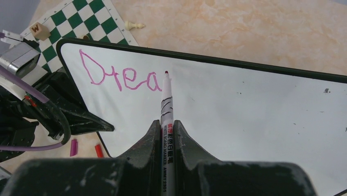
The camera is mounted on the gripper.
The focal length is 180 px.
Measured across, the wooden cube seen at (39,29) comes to 0.041 m.
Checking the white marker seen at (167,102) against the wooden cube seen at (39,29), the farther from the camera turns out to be the wooden cube.
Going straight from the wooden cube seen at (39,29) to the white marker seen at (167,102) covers 0.509 m.
